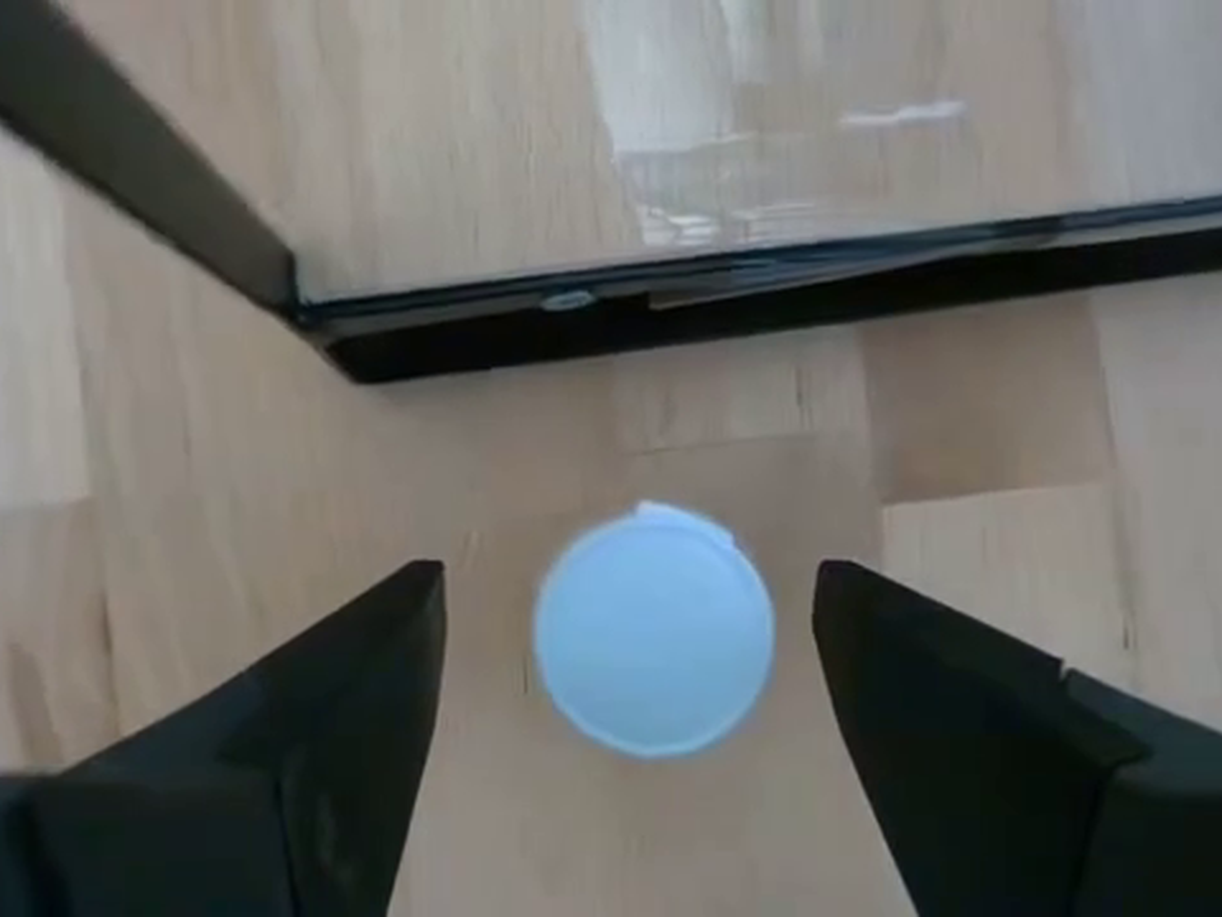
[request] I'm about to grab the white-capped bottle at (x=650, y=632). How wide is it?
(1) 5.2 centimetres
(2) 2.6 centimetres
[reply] (2)
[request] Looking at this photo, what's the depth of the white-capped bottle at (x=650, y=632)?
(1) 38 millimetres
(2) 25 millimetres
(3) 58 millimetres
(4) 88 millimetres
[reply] (4)
